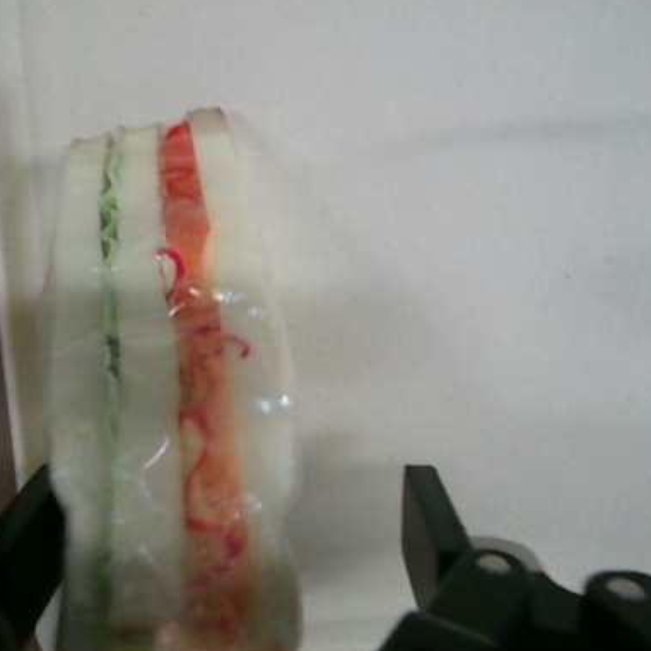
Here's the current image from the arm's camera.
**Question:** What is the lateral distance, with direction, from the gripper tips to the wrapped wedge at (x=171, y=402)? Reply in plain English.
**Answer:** The sideways correction needed to align the end effector with the wrapped wedge at (x=171, y=402) is 1.2 centimetres to the left.

